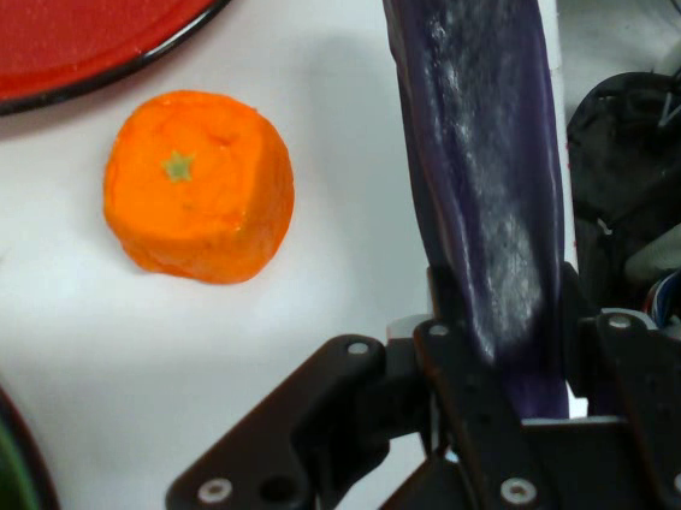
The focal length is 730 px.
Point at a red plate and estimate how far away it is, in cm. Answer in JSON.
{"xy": [98, 6], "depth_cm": 28.1}
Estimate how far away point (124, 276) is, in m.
0.26
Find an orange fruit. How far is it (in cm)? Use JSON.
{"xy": [199, 184], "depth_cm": 22.4}
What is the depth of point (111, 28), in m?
0.28
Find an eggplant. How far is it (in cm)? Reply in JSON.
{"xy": [481, 160], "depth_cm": 17.5}
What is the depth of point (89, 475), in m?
0.24
